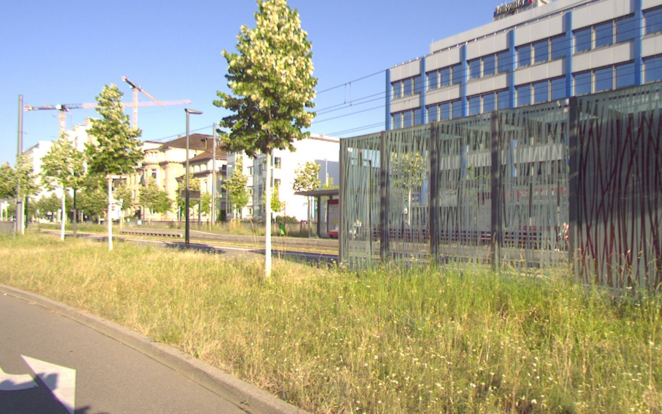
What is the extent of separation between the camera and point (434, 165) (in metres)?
8.01

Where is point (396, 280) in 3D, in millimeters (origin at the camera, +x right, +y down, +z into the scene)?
(959, 1031, 7049)

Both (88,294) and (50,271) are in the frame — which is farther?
(50,271)

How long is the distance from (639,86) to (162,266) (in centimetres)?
1100

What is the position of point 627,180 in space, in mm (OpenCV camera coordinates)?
(3670, -328, 5781)

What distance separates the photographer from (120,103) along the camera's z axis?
17.5 m

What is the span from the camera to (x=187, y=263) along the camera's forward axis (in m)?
12.7

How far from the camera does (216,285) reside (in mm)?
9527

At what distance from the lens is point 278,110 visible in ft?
32.1

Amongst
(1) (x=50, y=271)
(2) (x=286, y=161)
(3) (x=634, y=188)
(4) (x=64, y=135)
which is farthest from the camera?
(2) (x=286, y=161)

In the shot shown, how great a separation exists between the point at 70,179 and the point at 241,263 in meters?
17.3

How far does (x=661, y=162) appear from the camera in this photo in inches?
216

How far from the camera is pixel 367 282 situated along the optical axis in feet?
26.3

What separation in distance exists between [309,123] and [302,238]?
23.3 m

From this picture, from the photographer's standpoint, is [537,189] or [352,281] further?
[352,281]

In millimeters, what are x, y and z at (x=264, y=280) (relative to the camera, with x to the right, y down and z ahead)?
(-1163, 1270, 8953)

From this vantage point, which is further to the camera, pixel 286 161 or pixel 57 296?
pixel 286 161

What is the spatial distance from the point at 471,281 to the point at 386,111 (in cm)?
4823

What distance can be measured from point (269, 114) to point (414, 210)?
10.7 ft

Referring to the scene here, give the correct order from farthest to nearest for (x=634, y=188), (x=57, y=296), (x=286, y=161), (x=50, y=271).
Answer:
(x=286, y=161) > (x=50, y=271) > (x=57, y=296) > (x=634, y=188)

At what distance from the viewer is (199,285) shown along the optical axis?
9239mm

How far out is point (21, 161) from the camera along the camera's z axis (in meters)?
33.4

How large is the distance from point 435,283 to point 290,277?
3.20 metres
